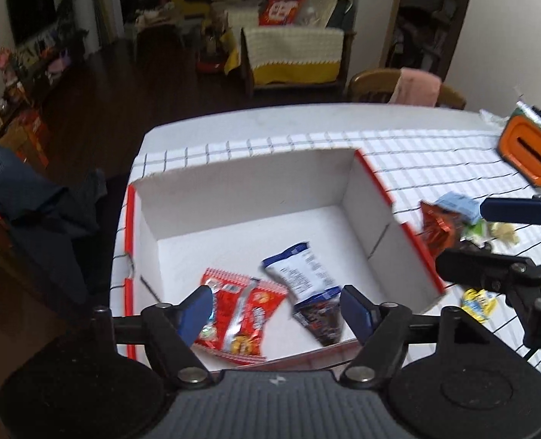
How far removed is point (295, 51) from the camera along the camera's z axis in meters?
1.685

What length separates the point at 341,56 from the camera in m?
1.802

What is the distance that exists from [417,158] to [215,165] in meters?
0.402

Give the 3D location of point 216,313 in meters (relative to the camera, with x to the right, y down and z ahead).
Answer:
(-0.055, 0.094, 0.274)

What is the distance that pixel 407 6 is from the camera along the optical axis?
256.7 centimetres

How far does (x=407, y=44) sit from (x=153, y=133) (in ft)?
11.546

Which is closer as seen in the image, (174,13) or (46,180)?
(46,180)

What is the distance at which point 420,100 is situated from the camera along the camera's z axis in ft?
2.526

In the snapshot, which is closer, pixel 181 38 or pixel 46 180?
pixel 46 180

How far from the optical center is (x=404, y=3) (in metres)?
2.593

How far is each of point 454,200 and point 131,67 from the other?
319.9cm

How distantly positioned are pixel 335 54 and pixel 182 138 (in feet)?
5.644

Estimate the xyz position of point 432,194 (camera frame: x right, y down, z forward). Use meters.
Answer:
(0.280, -0.044, 0.441)

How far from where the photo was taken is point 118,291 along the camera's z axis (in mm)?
312

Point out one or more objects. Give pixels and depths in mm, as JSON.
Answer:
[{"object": "dark brown pack", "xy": [320, 320], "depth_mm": 277}, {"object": "box", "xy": [241, 200], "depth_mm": 355}]

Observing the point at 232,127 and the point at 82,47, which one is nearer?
the point at 232,127

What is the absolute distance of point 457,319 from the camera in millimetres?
78

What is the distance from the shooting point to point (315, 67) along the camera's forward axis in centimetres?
180.7
